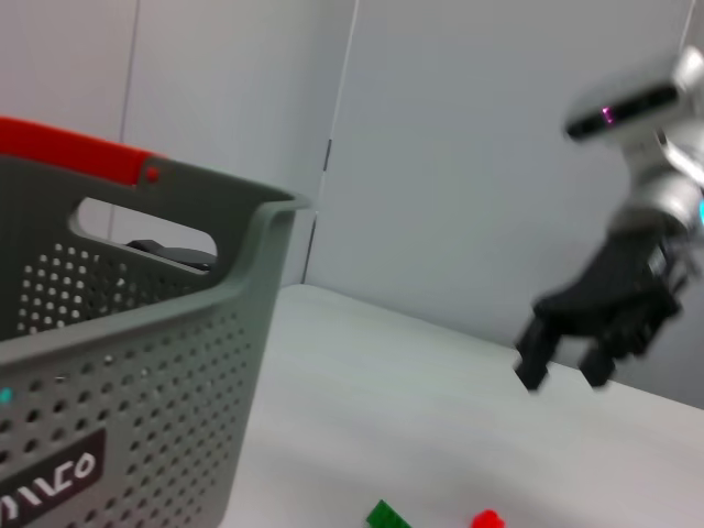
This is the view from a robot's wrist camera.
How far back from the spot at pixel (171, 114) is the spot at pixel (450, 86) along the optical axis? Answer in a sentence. From the viewpoint, the spot at pixel (450, 86) is farther than the spot at pixel (171, 114) by approximately 24.1 cm.
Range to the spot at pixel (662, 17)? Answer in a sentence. Seen from the camera, the spot at pixel (662, 17) lies at a depth of 77.4 cm.
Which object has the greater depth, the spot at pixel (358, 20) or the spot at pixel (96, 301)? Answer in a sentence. Of the spot at pixel (358, 20) and the spot at pixel (96, 301), the more remote from the camera is the spot at pixel (358, 20).
